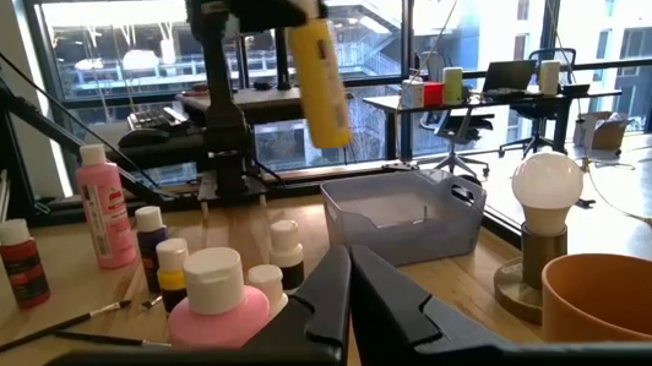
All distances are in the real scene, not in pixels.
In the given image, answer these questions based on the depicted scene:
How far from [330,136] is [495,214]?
1.017 feet

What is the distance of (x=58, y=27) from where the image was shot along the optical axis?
3234mm

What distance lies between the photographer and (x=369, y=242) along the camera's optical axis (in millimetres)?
480

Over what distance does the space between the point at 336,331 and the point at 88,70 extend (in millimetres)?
3978

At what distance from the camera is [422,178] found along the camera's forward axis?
2.101ft

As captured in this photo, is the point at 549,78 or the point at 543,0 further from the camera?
the point at 543,0

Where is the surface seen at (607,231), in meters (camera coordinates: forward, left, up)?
(2.410, -1.696, -0.297)

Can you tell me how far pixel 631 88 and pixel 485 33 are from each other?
5.922 feet

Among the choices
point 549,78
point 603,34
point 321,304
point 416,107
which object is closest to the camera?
point 321,304

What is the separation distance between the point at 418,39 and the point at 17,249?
3616mm

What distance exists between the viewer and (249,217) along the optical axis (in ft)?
2.255

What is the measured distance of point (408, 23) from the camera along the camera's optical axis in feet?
11.610

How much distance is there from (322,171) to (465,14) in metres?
3.317

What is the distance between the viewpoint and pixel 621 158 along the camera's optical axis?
12.398 ft

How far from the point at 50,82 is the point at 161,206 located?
11.104ft

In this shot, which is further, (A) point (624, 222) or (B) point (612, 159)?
(B) point (612, 159)

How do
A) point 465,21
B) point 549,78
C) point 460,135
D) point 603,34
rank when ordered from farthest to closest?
point 603,34, point 465,21, point 460,135, point 549,78

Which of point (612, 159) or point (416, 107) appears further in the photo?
point (612, 159)

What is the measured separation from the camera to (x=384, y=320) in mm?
73

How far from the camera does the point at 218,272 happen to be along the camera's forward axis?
17.9cm

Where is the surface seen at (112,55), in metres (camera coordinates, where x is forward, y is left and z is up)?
(3.343, 1.809, 1.076)

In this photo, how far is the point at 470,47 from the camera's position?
3664mm

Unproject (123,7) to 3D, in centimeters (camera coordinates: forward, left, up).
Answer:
(325.6, 166.6, 143.7)
